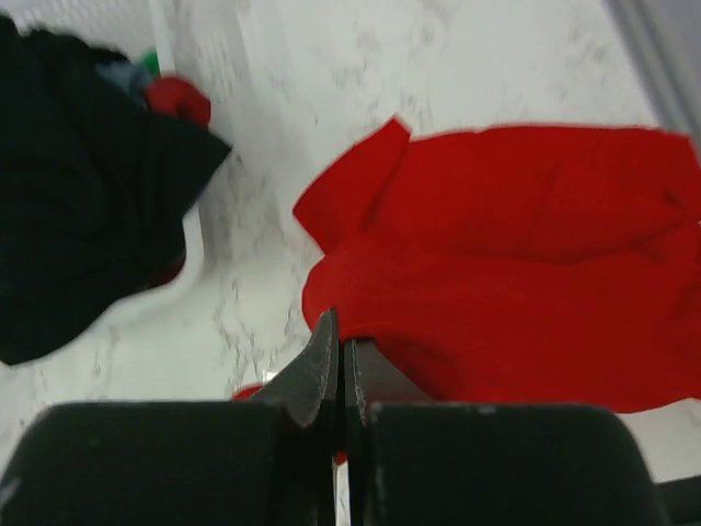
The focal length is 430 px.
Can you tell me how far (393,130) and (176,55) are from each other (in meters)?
0.284

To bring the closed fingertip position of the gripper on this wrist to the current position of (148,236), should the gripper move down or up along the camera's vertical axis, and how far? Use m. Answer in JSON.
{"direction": "up", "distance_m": 0.043}

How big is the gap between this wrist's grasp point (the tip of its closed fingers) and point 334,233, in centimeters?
26.6

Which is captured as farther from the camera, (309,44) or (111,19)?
(111,19)

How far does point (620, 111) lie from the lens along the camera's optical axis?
404 millimetres

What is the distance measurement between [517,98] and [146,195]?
1.170 feet

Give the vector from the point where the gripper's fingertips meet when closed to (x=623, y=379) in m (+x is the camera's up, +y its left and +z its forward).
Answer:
(-0.063, -0.202, 0.160)

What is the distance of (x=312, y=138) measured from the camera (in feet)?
1.483

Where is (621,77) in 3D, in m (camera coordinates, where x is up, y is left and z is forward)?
(0.181, -0.265, 0.410)

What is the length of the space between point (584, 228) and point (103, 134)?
1.289ft

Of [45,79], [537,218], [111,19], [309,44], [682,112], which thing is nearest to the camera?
[45,79]

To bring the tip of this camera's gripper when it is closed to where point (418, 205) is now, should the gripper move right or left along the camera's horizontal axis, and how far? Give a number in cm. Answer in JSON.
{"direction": "right", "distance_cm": 6.8}

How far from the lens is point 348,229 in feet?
1.327

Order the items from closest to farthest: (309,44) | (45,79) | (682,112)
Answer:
(45,79), (682,112), (309,44)

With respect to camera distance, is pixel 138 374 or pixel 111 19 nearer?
pixel 138 374

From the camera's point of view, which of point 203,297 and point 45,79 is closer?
point 45,79

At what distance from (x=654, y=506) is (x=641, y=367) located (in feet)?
1.139

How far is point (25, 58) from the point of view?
0.991ft

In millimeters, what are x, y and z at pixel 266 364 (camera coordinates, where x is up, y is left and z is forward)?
(-97, 79, 414)

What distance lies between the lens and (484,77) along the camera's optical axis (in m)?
0.433

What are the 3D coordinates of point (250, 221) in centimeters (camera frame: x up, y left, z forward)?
(4.4, 10.2, 44.6)

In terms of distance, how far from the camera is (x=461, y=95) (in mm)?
433

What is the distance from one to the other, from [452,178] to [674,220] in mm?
183

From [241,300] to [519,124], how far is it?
323 mm

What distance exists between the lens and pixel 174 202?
0.338m

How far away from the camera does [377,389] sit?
0.273 ft

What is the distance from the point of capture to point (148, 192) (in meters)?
0.333
